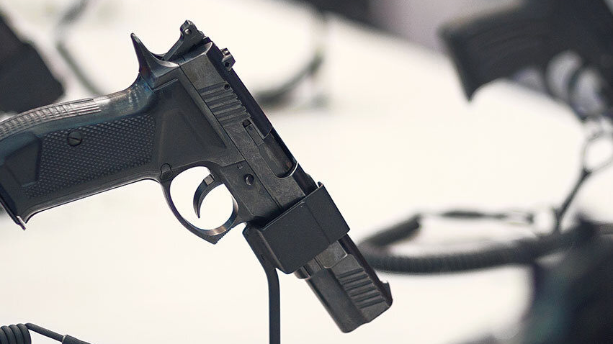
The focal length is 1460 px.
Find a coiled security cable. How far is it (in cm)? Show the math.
Pixel: (477, 256)
Endpoints: (372, 265), (595, 233)
Span in pixels = √((595 − 372)² + (265 − 233)²) = 225 px
Physical span ≈ 16.7 cm
Distance = focal length × physical span / span in pixels = 1460 × 16.7 / 225 = 108.4 cm
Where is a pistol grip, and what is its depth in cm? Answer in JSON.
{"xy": [66, 150], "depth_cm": 81.9}
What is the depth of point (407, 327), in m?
0.992
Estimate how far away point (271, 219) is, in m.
0.872
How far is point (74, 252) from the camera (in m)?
1.118
